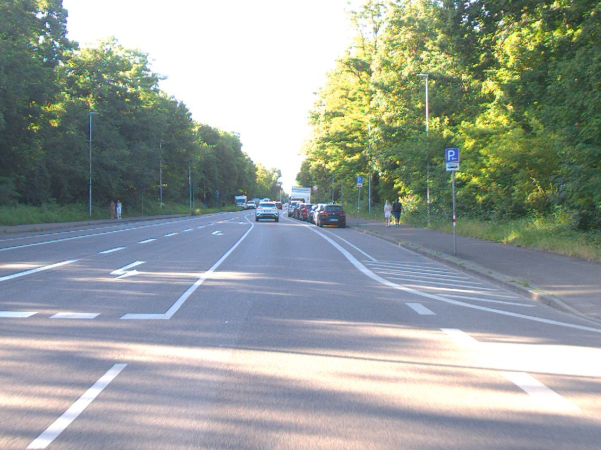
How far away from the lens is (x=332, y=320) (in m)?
11.4

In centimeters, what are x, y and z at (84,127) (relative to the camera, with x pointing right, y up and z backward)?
(-1895, 819, -7509)

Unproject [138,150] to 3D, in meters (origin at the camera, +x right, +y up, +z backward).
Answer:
(-14.74, 6.41, -77.92)

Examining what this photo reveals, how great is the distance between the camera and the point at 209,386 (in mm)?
7254

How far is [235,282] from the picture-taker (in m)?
16.4

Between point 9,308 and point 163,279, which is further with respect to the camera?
point 163,279

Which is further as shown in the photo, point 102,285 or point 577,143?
point 577,143

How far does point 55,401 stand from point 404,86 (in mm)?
61843

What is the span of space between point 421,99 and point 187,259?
35.8 meters

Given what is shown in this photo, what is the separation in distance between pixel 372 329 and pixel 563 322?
294cm

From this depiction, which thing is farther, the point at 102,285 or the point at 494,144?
the point at 494,144

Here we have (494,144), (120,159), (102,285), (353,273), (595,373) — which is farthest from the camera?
(120,159)

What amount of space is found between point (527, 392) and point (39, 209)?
61036mm

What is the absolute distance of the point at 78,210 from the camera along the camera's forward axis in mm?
70544

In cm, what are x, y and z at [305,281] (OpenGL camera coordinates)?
(10, -106, -1692)

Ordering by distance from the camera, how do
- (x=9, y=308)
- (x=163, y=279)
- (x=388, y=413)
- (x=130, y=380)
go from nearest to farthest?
(x=388, y=413) < (x=130, y=380) < (x=9, y=308) < (x=163, y=279)

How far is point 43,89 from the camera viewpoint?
63.5 meters

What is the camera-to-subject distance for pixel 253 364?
825cm

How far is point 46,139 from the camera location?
235 feet

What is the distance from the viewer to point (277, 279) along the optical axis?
1705 centimetres

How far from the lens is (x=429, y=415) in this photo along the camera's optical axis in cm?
637

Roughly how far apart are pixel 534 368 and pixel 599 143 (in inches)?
692

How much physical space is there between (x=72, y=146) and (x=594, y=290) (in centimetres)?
6486
